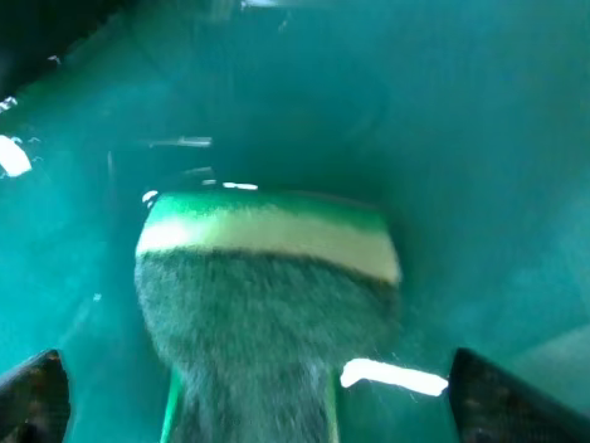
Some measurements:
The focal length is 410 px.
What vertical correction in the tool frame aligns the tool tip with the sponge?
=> 0.029 m up
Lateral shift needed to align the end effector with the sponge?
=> 0.003 m right
